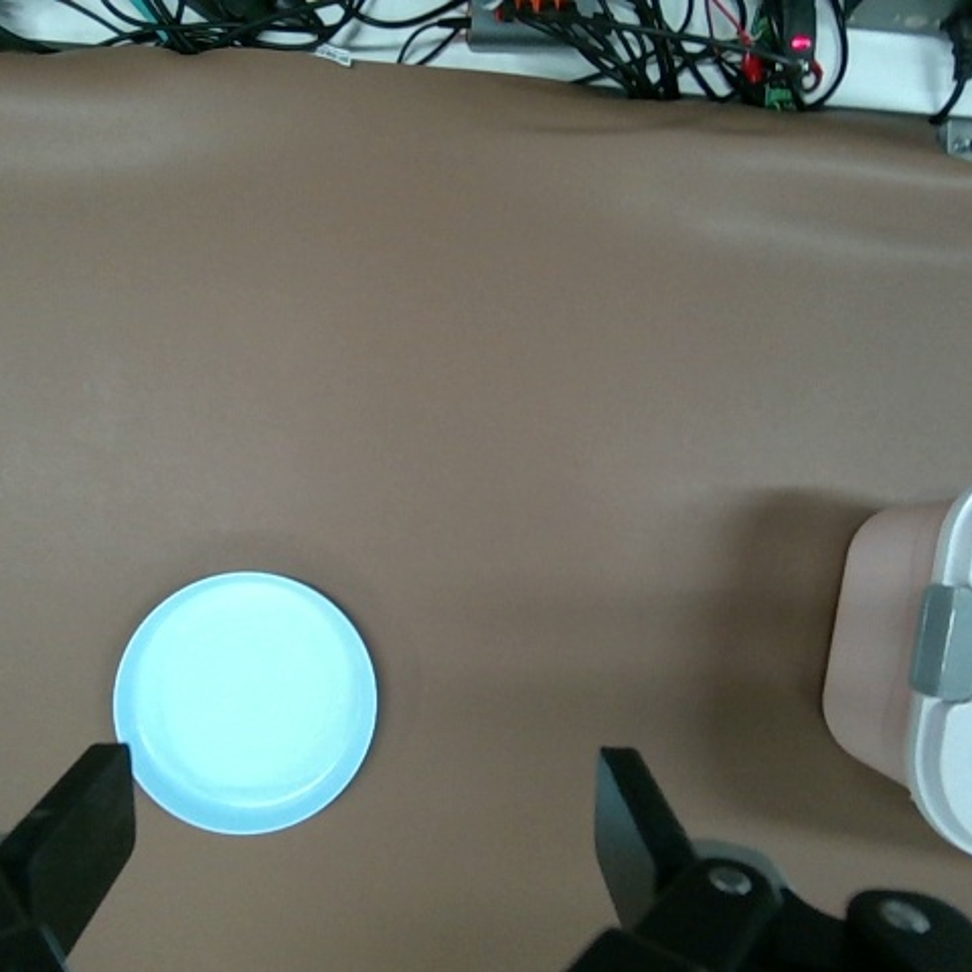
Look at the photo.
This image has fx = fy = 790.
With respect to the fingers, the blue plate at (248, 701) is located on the left.
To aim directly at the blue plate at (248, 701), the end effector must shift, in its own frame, down.
